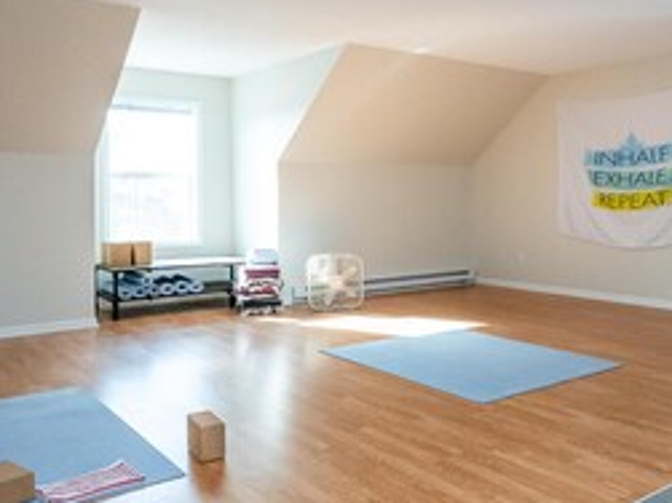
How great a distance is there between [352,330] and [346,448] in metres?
2.93

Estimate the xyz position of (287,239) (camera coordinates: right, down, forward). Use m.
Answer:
(-0.41, -0.14, 7.91)

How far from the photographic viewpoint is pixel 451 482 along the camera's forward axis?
9.73 ft

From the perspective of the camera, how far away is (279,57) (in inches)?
289

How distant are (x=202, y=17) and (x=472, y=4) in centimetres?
206

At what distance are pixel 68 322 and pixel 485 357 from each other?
3708mm

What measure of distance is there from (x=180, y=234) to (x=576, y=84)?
4.57 meters

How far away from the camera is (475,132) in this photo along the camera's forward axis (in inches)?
334

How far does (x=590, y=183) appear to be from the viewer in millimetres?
7452

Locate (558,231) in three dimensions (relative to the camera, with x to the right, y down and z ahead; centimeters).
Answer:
(250, -22, 797)

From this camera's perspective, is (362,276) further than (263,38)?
Yes

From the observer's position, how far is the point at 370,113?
7477 mm

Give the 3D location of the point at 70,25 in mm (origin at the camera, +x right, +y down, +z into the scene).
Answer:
(-1772, -1595, 5640)

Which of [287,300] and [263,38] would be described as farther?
[287,300]

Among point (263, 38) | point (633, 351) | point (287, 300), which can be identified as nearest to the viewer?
point (633, 351)

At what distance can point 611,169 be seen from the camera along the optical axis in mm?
7176

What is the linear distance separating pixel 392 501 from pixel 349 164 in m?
5.73

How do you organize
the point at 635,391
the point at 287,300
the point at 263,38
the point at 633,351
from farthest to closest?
the point at 287,300 > the point at 263,38 > the point at 633,351 > the point at 635,391

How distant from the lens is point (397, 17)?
553cm

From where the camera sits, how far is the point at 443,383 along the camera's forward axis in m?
4.43

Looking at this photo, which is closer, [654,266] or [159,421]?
[159,421]

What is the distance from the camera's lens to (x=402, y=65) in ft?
22.7

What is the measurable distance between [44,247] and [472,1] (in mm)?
4082
